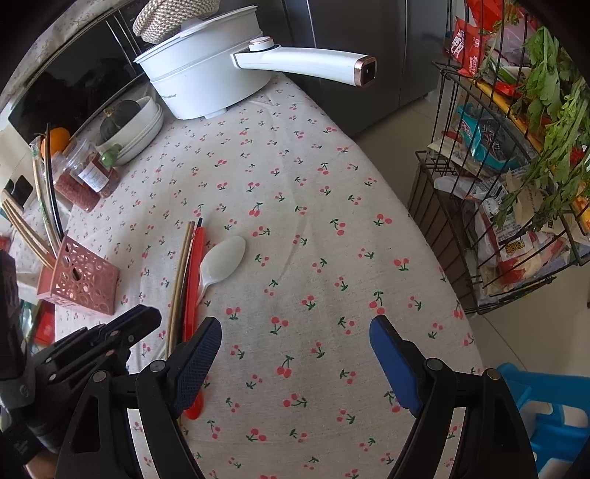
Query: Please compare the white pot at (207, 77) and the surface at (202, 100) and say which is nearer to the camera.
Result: The white pot at (207, 77).
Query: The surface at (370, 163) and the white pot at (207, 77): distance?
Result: Approximately 28.2 cm.
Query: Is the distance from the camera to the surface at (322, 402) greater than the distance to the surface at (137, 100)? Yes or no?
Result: No.
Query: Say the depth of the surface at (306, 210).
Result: Approximately 21.7 cm.
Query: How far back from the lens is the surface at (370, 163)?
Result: Approximately 22.9 cm.
